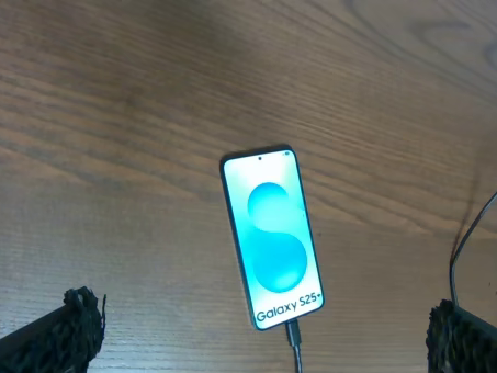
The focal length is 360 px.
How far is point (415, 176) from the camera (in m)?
0.418
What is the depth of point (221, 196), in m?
0.316
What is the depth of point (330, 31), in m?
0.376
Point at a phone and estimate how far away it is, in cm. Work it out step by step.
Location: (260, 176)
Edge pixels: (255, 149), (289, 319)
Apparent span = sqrt((289 - 255)^2 + (319 - 149)^2) = 173 px
Physical span ≈ 15.9 cm
Distance from the camera = focal length * physical span / apparent span = 360 * 15.9 / 173 = 33.1 cm
